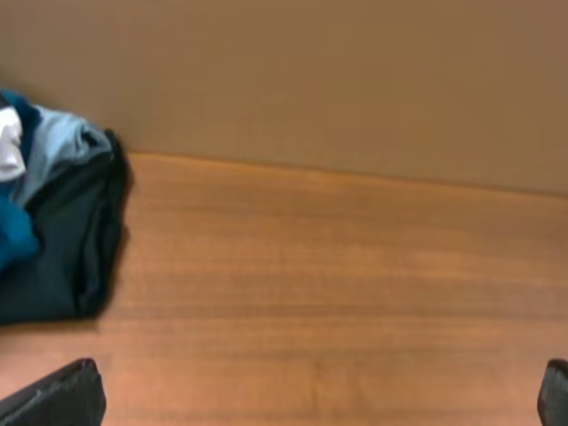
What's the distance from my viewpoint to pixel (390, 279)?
46.4 centimetres
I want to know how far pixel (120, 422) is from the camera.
32.4 centimetres
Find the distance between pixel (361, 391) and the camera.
36.3 centimetres
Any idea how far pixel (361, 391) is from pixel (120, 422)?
18.2 centimetres
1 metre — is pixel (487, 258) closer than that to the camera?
yes
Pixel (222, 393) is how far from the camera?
34.9 centimetres
